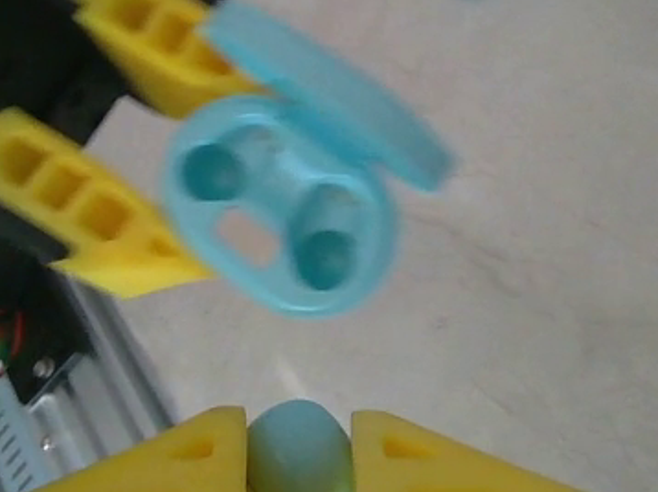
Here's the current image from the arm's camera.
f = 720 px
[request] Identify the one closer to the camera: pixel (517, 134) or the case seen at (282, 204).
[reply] case seen at (282, 204)
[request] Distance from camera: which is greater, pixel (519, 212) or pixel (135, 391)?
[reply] pixel (135, 391)
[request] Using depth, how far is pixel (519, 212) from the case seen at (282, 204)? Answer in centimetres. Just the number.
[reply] 24.7
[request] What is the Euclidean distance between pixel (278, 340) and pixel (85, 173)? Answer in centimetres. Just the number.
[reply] 28.0
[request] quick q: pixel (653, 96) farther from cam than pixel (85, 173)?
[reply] Yes.
